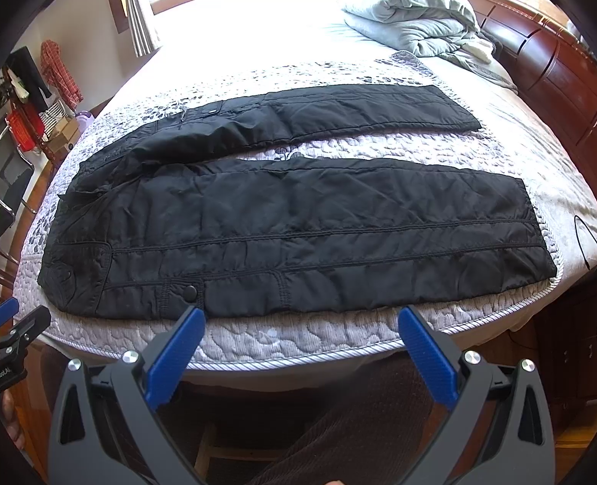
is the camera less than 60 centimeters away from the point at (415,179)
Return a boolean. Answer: True
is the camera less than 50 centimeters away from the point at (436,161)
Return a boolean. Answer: True
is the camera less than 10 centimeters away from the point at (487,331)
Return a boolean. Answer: False
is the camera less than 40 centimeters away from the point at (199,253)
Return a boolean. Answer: True
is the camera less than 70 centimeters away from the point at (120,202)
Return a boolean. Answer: True
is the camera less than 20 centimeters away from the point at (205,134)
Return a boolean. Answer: False
